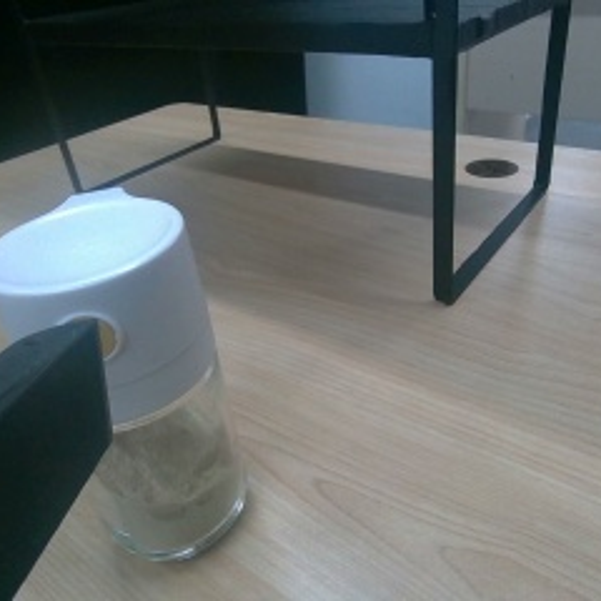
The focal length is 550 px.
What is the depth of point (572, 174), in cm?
60.1
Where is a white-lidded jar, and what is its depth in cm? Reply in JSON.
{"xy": [96, 261], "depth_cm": 16.8}
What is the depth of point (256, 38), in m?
0.371
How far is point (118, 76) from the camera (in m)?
1.188
